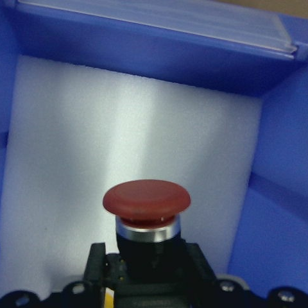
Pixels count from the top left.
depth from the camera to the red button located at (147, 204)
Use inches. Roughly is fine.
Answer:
5 in or so.
